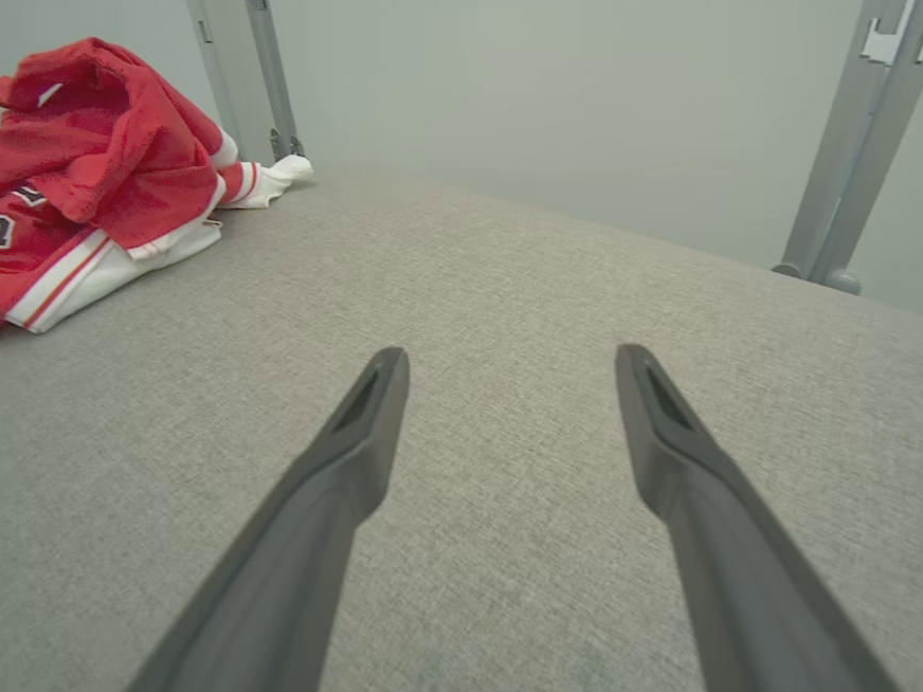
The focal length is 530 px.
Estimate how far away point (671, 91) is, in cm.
61.8
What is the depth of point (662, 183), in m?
0.681
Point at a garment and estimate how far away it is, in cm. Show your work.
Position in the image: (71, 184)
Edges: (4, 77), (114, 290)
Span in pixels = √((114 − 4)² + (290 − 77)²) = 240 px
Physical span ≈ 15.0 cm
Depth = focal length × physical span ÷ span in pixels = 530 × 15.0 ÷ 240 = 33.1 cm
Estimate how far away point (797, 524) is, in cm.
19.4
